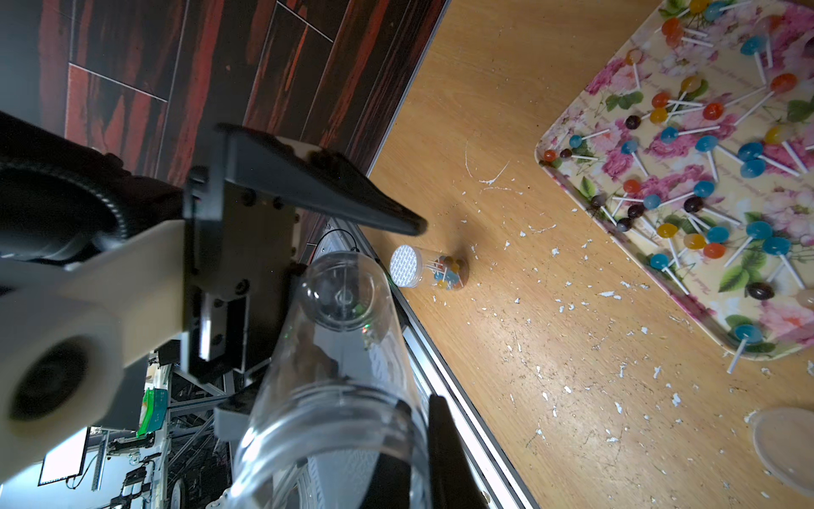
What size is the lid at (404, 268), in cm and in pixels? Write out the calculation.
Real size ~ 5.3 cm
Edges: (400, 286), (410, 246)
Size in pixels = sqrt((410 - 400)**2 + (286 - 246)**2) = 41 px
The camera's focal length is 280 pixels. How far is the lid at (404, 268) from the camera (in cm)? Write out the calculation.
Distance from the camera = focal length * real size / size in pixels = 280 * 5.3 / 41 = 36.2 cm
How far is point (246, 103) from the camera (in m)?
0.562
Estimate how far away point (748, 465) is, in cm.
23.4
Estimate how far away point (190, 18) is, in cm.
46.1
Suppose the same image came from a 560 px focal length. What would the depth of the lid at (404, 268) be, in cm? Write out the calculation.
Distance from the camera = focal length * real size / size in pixels = 560 * 5.3 / 41 = 72.4 cm
